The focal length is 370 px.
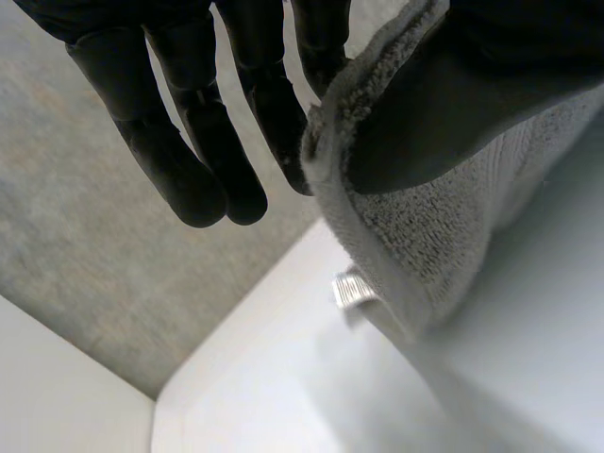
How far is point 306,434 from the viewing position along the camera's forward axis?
30.6 centimetres

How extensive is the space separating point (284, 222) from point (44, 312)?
1.370 feet

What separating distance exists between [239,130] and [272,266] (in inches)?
9.86

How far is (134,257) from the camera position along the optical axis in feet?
2.018

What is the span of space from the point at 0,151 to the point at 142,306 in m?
0.312

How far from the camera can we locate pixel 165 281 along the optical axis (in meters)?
0.635

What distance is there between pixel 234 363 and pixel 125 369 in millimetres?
256

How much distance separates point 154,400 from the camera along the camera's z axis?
645 millimetres

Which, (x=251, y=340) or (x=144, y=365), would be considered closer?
(x=251, y=340)

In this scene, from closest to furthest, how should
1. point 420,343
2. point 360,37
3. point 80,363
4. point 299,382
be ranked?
point 420,343 → point 299,382 → point 80,363 → point 360,37

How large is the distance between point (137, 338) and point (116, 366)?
0.058m

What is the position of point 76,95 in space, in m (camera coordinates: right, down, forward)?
(-0.345, -0.205, 0.561)

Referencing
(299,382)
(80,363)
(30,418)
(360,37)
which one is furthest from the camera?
(360,37)

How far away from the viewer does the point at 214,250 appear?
65.5cm

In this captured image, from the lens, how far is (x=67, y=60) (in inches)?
21.75

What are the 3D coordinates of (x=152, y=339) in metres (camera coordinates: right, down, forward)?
(-0.262, 0.191, 0.641)

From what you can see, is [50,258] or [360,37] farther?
[360,37]

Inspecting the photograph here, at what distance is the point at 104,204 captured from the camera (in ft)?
1.940

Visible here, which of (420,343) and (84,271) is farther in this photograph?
(84,271)

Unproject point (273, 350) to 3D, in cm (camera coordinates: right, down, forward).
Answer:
(-3.6, 14.8, 45.3)

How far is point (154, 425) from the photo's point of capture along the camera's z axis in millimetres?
558

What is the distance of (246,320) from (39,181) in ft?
1.253

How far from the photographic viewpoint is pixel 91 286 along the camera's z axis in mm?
600
